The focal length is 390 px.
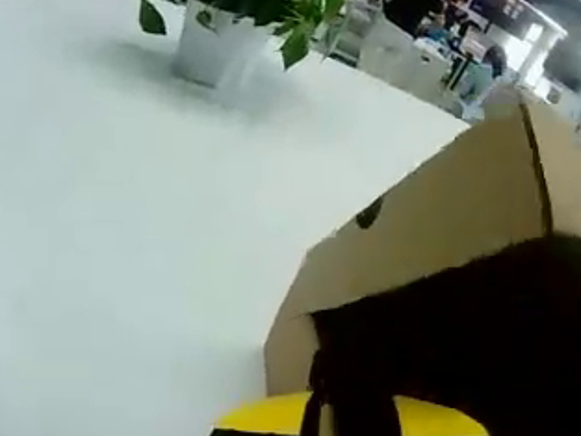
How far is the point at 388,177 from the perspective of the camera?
56.3 centimetres

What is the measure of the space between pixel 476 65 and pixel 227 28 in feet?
8.685

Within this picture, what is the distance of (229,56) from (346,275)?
518 millimetres

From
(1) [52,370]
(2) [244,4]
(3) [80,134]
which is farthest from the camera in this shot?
(2) [244,4]

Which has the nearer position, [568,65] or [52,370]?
[52,370]

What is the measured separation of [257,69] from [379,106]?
292mm

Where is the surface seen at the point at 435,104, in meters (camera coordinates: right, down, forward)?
(1.151, -0.925, 2.919)

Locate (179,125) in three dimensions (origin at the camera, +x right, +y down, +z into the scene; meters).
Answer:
(-0.143, -0.115, 0.470)

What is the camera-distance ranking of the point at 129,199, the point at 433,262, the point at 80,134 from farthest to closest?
1. the point at 80,134
2. the point at 129,199
3. the point at 433,262

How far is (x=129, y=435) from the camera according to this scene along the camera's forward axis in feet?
0.609

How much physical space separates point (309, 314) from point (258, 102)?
0.500 meters

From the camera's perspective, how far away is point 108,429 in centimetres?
18.3

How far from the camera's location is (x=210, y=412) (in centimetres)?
21.6

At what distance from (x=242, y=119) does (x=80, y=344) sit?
39.6cm

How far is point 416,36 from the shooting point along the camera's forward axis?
8.364 feet

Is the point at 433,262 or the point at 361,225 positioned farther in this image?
the point at 361,225

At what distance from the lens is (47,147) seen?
34.6cm

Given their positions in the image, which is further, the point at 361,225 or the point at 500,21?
the point at 500,21

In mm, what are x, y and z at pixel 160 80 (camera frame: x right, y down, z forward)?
(-204, -206, 551)

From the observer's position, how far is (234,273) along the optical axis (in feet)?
1.038

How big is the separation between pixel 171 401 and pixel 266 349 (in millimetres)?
74

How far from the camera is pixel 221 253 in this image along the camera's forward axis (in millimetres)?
328

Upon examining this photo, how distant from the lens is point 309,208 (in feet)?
1.398
